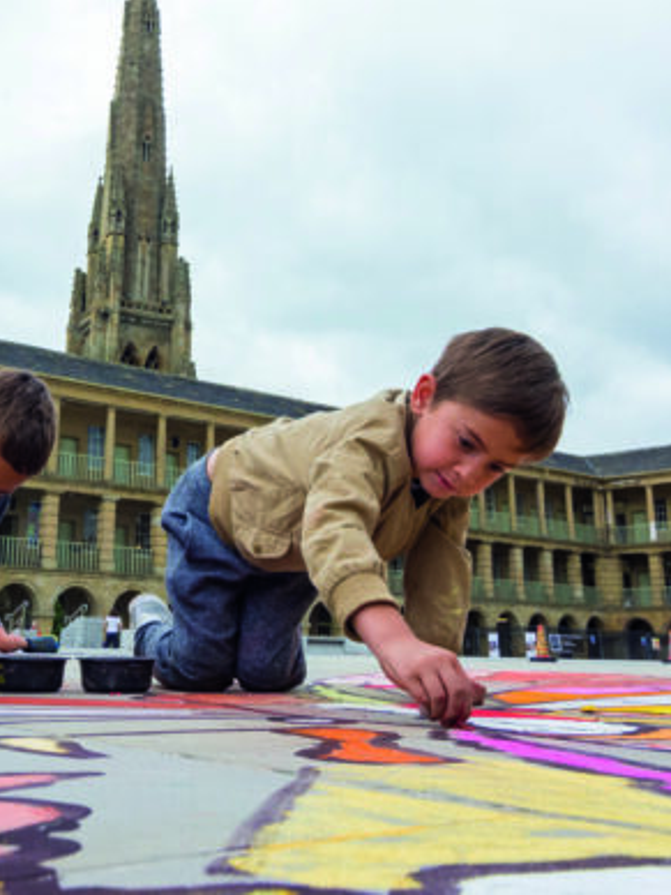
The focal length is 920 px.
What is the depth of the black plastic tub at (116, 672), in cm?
338.9
